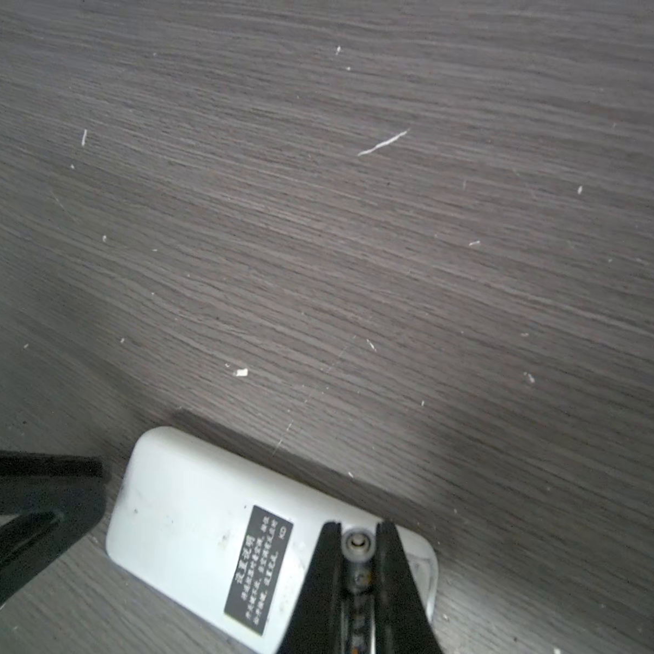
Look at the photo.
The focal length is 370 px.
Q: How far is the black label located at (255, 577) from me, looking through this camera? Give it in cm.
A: approximately 13.3 cm
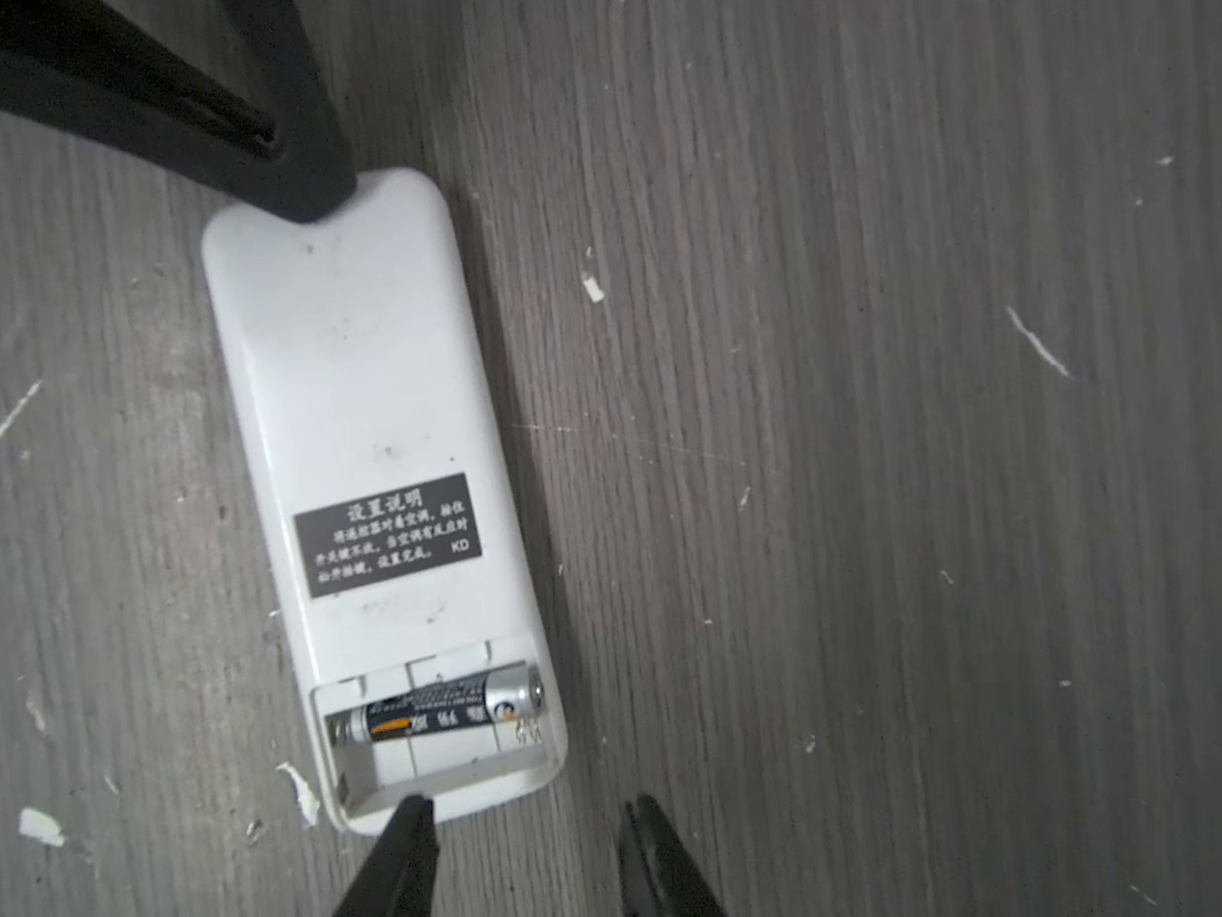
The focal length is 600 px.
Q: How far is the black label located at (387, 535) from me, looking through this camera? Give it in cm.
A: approximately 12.9 cm
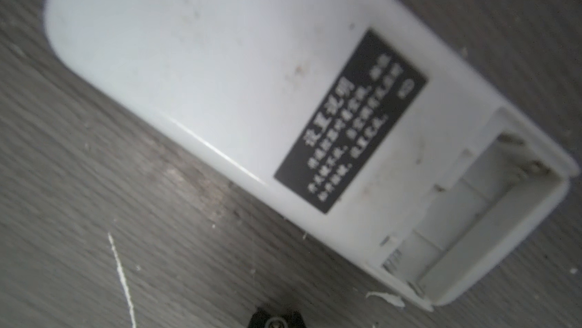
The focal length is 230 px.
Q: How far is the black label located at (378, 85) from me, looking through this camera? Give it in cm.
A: approximately 5.2 cm
